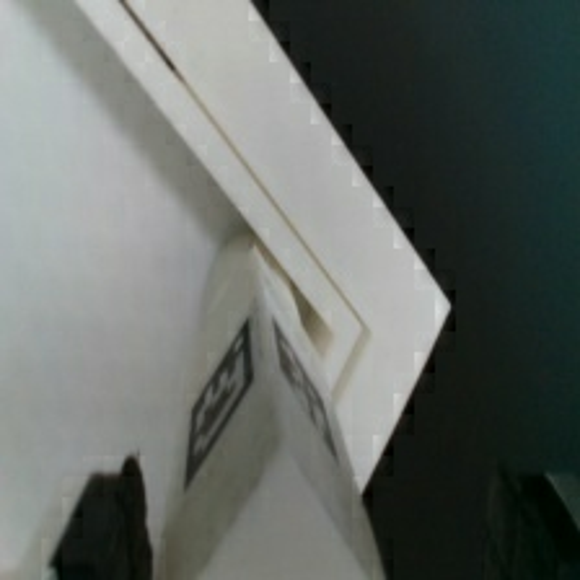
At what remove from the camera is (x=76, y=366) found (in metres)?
0.147

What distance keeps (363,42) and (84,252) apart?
0.105 m

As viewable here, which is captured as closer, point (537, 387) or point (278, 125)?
point (278, 125)

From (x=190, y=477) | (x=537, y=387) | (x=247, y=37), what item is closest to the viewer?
(x=190, y=477)

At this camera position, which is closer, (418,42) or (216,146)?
(216,146)

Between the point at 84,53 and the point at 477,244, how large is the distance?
14.8cm

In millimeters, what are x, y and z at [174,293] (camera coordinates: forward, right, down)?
(148, -43, 2)

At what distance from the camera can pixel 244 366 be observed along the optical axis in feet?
0.294

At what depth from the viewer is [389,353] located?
0.137m

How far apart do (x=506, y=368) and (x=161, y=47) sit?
0.155 meters

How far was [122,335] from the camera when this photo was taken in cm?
14.7

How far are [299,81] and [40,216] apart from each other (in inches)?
3.54

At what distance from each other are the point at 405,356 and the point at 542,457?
0.098 meters

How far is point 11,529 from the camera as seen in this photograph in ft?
0.503

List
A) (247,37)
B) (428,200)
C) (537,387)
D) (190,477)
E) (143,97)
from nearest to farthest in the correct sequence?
(190,477) < (247,37) < (143,97) < (428,200) < (537,387)

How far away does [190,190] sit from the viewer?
14.2 cm

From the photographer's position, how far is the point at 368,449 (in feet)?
0.466

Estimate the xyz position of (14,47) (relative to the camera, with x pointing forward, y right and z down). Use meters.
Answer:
(0.126, -0.087, -0.041)

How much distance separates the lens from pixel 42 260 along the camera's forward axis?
13.9 centimetres

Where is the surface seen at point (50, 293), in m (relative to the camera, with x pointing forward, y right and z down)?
(0.141, -0.084, 0.002)

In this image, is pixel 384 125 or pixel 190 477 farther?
pixel 384 125

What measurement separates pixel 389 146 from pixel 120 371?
0.359ft

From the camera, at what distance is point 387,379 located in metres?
0.138
